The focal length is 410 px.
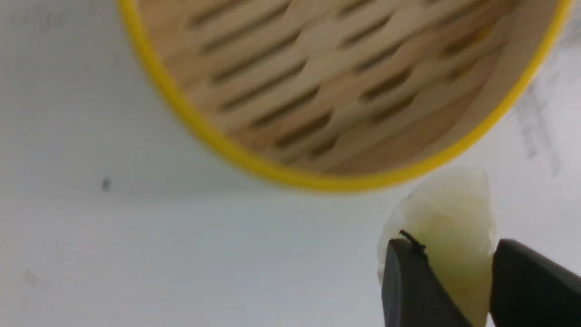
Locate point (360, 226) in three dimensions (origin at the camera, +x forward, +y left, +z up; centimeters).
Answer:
(25.6, -4.2, -3.6)

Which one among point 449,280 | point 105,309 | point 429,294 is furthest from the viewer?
point 105,309

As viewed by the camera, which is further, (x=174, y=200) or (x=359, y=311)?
(x=359, y=311)

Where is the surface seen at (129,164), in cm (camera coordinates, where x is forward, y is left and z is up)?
(23.2, 9.2, 0.3)

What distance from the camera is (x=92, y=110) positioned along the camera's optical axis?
226mm

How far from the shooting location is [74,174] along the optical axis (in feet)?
0.75

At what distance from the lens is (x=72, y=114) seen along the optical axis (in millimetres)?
225

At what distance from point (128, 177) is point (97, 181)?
0.054 feet

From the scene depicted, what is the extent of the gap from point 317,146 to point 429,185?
0.267 feet

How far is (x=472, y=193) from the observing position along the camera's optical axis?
262mm

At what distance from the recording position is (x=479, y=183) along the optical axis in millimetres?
262

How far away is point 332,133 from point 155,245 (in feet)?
0.40

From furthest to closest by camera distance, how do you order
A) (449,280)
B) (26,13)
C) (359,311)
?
(359,311) → (26,13) → (449,280)

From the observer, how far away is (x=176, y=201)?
23.8cm

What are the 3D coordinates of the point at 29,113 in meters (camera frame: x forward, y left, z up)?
(0.222, 0.142, 0.030)

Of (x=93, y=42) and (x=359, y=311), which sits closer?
(x=93, y=42)

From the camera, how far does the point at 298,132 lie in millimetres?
224

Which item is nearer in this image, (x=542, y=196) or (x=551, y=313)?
(x=551, y=313)

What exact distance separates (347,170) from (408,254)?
0.13m

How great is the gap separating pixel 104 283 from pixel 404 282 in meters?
0.20

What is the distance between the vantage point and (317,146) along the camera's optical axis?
0.742ft

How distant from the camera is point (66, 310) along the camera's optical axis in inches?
9.16

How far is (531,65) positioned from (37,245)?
277mm
